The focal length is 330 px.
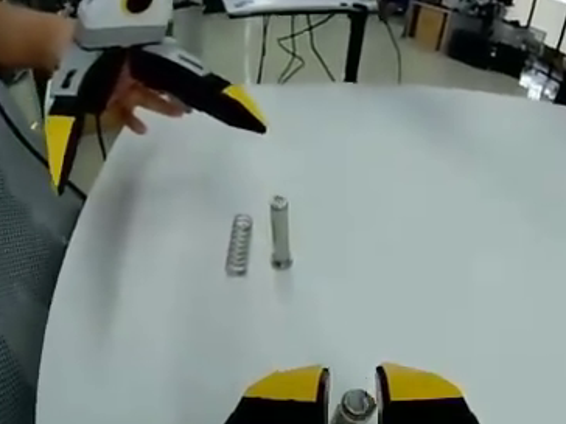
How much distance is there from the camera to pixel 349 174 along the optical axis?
341 millimetres

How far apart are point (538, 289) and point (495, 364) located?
0.315 feet

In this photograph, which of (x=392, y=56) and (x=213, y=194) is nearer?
(x=213, y=194)

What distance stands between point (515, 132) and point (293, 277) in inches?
19.33

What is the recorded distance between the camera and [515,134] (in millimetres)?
454

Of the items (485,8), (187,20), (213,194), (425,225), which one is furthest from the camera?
(485,8)

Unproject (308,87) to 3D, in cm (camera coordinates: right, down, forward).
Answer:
(4.0, -22.0, 55.5)

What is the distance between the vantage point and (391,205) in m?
0.302

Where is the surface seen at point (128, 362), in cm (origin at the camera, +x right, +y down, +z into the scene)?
(-10.6, 9.6, 18.5)

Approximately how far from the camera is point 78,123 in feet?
0.576

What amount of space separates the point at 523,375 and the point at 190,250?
0.882ft

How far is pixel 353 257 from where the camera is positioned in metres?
0.253

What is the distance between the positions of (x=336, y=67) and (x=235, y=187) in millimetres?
3037

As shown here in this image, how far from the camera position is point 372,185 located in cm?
32.8

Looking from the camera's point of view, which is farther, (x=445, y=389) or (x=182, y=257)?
(x=182, y=257)

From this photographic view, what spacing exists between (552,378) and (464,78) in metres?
4.147

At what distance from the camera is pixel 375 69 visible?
320.2cm

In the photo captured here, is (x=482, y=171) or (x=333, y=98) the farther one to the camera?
(x=333, y=98)

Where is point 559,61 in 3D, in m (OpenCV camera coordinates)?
(4.152, -2.496, 3.395)

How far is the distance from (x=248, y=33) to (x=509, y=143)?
4.411m

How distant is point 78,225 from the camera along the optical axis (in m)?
0.291

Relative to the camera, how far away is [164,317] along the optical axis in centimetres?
21.3

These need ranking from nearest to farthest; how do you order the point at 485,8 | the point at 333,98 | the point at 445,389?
the point at 445,389, the point at 333,98, the point at 485,8
